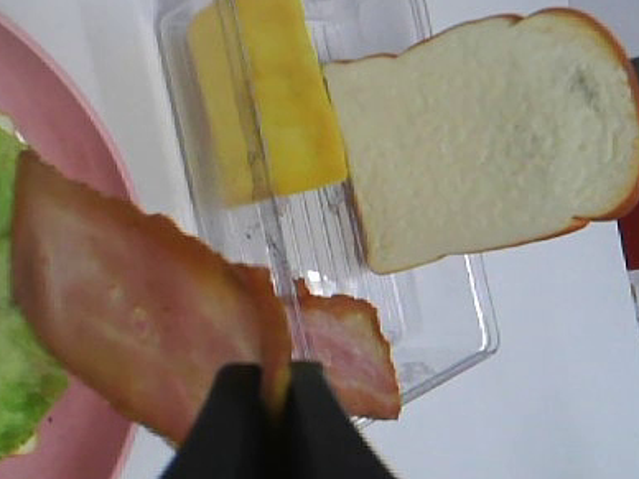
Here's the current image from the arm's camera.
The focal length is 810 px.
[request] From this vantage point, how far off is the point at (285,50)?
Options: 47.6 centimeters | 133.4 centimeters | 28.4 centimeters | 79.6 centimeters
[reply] 28.4 centimeters
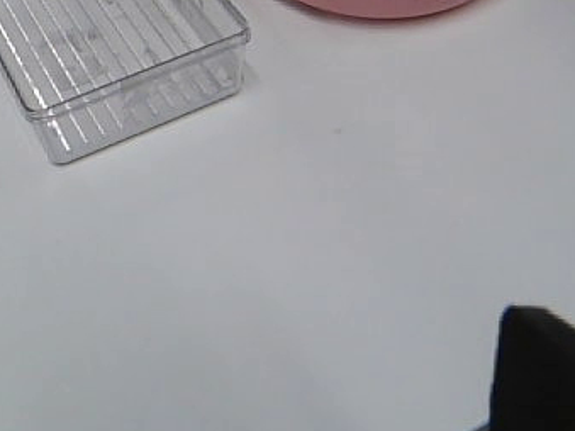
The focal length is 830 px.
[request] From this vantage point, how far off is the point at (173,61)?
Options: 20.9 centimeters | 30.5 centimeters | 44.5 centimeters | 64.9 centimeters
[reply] 44.5 centimeters
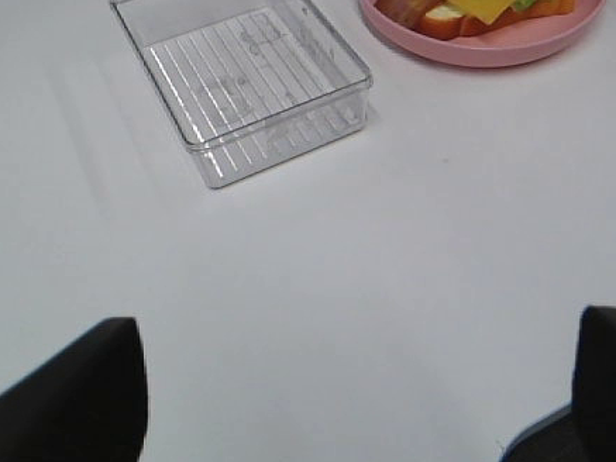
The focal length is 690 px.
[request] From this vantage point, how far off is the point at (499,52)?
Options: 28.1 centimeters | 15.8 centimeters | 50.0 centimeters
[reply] 50.0 centimeters
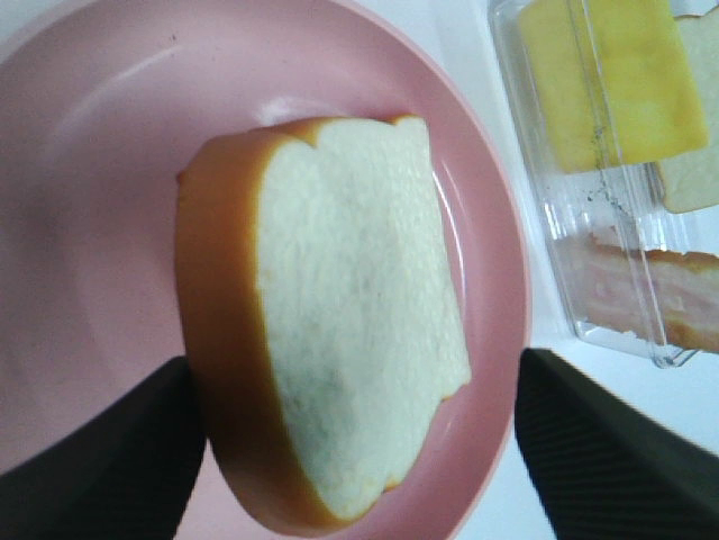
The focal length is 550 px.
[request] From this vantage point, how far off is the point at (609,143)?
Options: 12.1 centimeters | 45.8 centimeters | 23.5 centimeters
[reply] 23.5 centimeters
